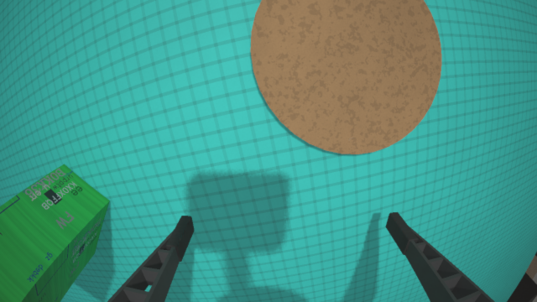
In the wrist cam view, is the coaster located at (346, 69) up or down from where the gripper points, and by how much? Around 7.7 centimeters up, I think.
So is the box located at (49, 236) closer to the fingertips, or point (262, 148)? Nearer: point (262, 148)
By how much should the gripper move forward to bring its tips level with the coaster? It's 1.3 centimeters.
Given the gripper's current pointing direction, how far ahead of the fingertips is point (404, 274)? 1.8 centimeters along the approach axis.
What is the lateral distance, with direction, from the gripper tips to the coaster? Around 2.4 centimeters to the right.
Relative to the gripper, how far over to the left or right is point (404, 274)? Probably 10.1 centimeters to the right.
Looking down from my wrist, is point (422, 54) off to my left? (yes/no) No
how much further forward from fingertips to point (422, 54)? About 1.4 centimeters, forward only.
